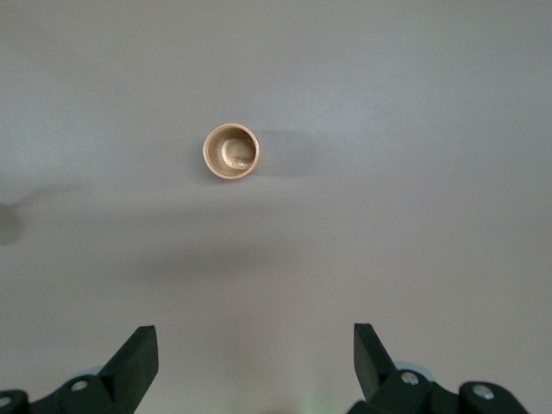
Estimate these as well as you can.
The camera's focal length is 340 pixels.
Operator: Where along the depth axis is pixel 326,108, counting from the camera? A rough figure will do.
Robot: 23 in
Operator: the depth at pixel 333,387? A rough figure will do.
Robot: 27 in
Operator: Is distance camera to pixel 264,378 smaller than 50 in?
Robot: yes
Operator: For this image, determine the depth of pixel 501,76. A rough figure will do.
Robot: 22 in
